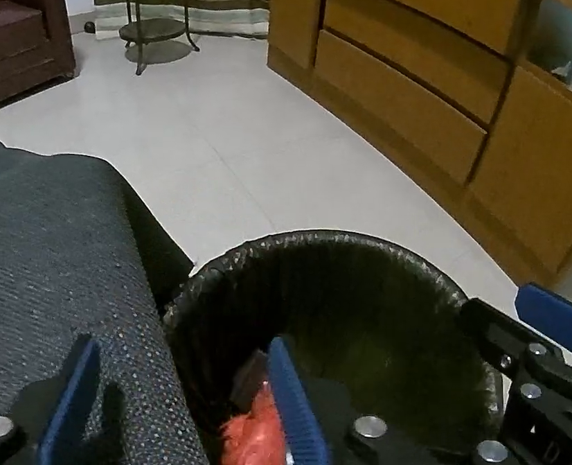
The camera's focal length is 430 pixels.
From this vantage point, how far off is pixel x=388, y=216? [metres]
1.105 m
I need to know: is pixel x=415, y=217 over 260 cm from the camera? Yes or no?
No
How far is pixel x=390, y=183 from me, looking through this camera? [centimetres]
120.4 cm
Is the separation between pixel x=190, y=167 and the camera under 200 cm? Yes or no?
Yes
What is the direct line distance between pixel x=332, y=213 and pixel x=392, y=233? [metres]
0.163 m
